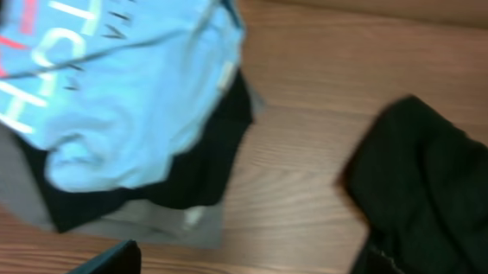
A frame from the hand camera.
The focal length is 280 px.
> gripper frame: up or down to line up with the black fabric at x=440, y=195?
down
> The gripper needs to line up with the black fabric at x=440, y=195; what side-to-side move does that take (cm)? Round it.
right: 25 centimetres
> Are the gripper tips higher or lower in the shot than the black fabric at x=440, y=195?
lower
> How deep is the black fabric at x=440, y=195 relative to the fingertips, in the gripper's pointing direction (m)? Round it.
0.24 metres
